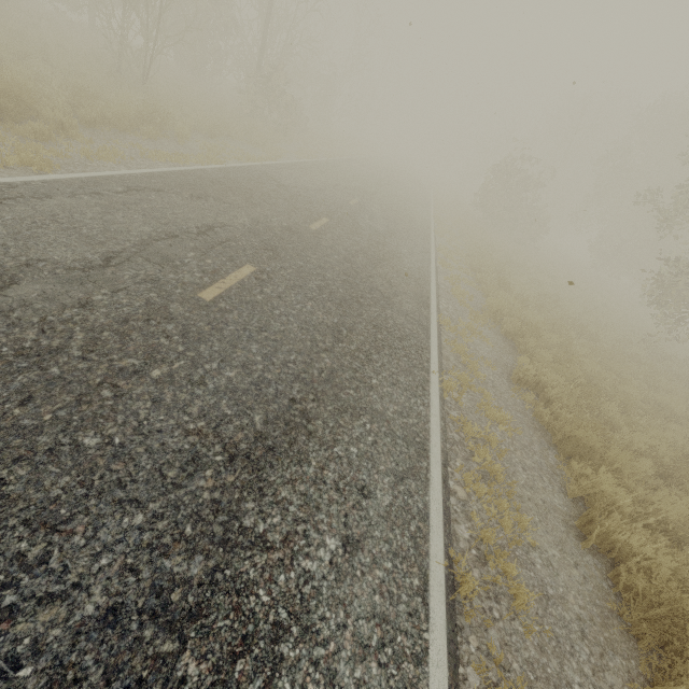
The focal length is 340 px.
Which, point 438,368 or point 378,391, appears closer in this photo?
point 378,391

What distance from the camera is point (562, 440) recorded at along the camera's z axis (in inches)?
235

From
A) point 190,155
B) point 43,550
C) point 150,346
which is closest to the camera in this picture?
point 43,550

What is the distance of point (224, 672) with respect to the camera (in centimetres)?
201

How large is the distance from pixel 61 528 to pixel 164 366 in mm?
1616

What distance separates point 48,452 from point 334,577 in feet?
7.53

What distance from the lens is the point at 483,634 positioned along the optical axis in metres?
3.00

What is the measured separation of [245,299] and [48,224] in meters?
2.72

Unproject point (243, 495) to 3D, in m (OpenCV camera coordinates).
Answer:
(-0.83, 1.25, 2.84)

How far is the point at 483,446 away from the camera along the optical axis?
16.6 ft

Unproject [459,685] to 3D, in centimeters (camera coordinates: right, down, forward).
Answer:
(87, 257, 260)

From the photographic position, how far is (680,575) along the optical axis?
4.08m

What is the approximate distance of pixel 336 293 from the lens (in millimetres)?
6527

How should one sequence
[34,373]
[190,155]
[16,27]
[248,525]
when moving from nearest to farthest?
[248,525] < [34,373] < [190,155] < [16,27]

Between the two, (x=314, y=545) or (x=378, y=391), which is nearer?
(x=314, y=545)

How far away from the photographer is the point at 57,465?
2.43 metres

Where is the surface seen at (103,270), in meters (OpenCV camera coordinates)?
(-2.99, -0.92, 4.28)

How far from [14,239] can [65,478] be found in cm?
341

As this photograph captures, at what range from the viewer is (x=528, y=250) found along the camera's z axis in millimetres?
27094

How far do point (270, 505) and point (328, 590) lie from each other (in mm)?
765

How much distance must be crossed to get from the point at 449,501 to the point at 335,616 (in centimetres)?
197

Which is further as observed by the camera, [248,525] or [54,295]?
[54,295]

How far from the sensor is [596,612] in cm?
369
